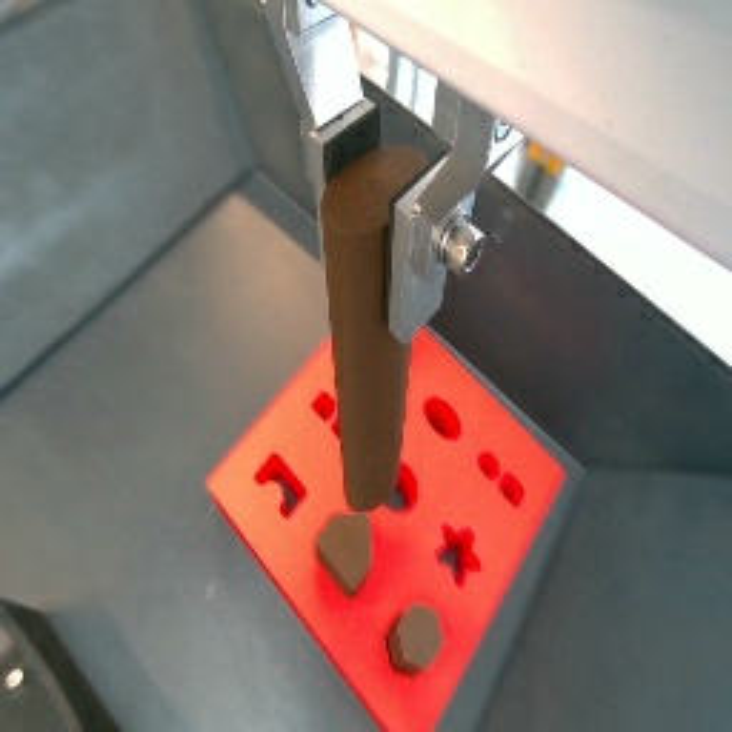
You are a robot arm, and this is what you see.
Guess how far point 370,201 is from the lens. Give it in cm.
around 12.6 centimeters
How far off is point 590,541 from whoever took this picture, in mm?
around 415 millimeters
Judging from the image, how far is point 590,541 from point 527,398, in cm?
around 12.2 centimeters
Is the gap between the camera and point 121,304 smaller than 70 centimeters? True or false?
true
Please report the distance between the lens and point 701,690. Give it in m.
around 0.301 meters
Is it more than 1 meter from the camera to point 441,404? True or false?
false
